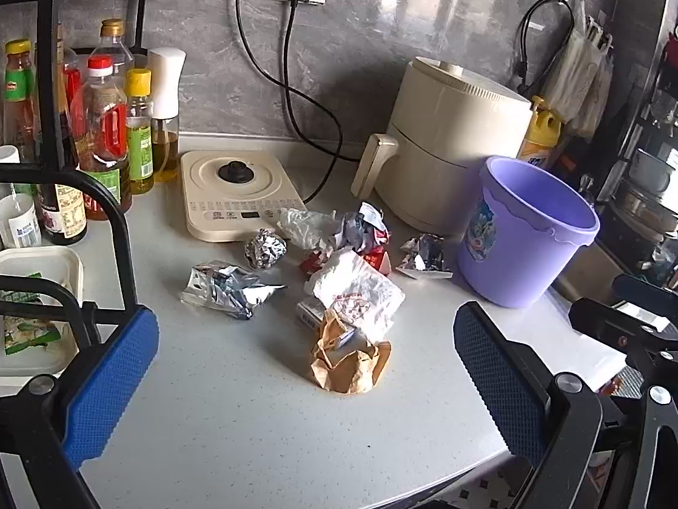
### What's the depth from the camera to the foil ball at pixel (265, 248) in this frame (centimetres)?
44.0 centimetres

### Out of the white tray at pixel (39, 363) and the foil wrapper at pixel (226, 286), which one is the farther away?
the foil wrapper

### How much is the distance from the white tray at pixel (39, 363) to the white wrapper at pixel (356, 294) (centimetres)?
33.3 centimetres

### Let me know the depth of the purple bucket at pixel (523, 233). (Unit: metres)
0.399 metres

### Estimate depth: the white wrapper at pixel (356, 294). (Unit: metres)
0.396 metres

